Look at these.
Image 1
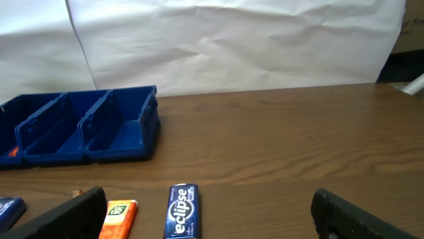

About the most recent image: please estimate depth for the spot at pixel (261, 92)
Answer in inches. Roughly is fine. roughly 24 inches
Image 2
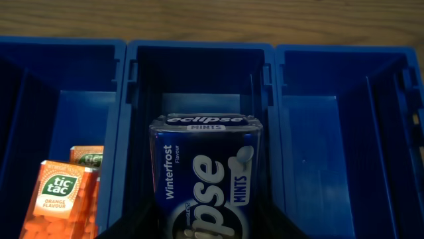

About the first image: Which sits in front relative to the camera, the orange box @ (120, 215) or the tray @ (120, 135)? the orange box
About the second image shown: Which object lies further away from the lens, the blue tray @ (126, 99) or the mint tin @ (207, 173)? the blue tray
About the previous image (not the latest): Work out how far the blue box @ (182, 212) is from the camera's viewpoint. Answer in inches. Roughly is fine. roughly 10 inches
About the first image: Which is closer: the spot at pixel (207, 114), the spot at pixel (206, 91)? the spot at pixel (207, 114)
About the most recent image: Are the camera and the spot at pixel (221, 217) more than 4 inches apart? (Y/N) N
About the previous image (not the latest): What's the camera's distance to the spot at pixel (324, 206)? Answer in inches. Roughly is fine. roughly 4 inches
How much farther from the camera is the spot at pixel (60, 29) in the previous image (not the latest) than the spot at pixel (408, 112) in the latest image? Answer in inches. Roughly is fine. 14 inches
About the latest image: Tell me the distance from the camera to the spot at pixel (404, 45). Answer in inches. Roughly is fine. roughly 10 inches
